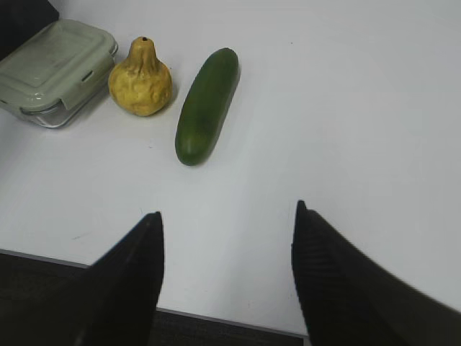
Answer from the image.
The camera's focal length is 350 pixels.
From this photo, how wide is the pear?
About 71 mm.
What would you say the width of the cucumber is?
I'd say 53 mm.
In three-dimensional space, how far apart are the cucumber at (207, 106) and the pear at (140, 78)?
It comes to 80 mm.
